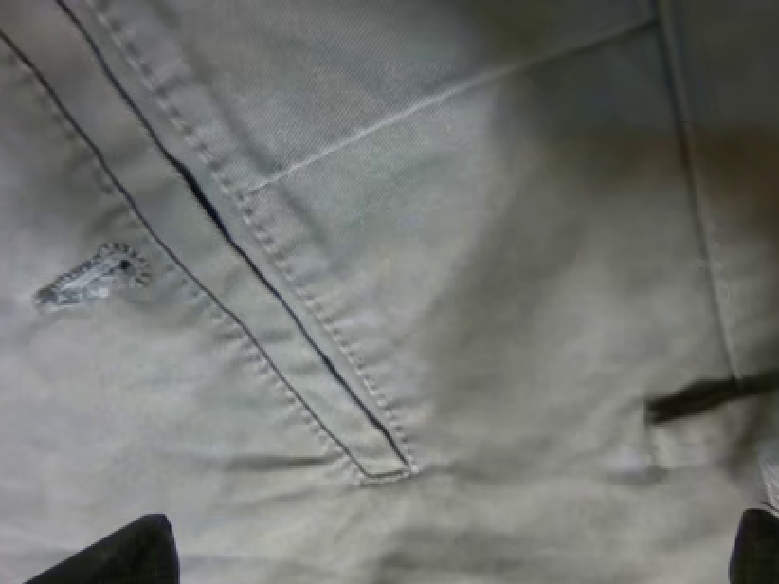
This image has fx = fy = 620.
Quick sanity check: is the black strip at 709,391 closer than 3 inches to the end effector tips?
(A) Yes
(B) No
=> (A) Yes
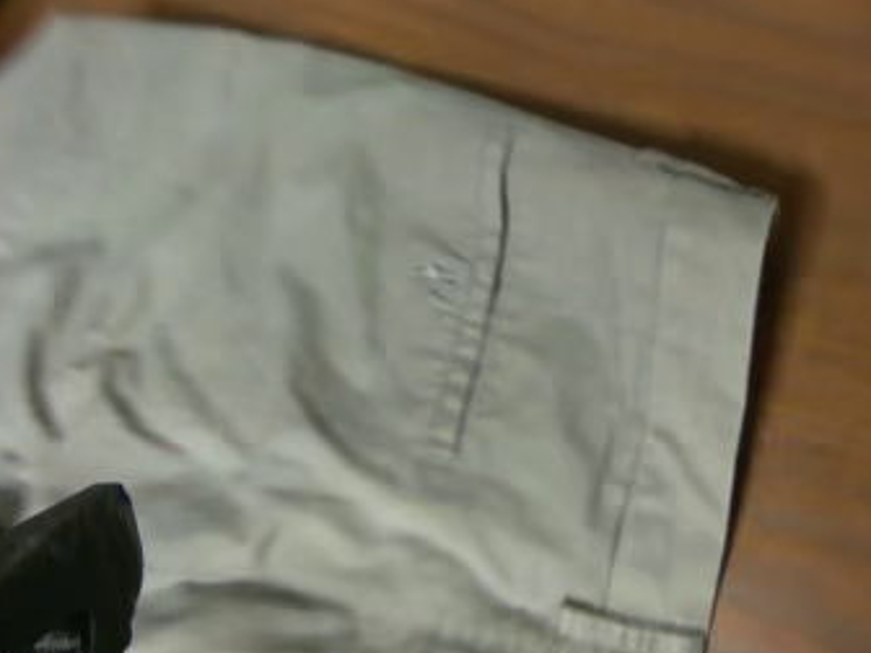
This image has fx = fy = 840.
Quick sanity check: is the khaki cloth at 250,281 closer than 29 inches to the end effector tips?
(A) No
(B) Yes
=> (B) Yes
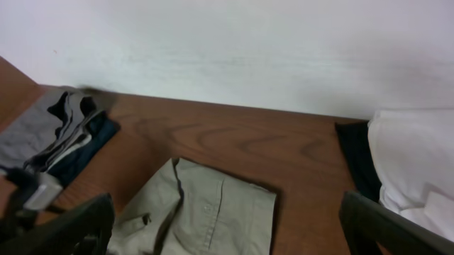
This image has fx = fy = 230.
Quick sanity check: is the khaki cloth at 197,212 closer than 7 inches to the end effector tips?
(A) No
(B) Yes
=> (A) No
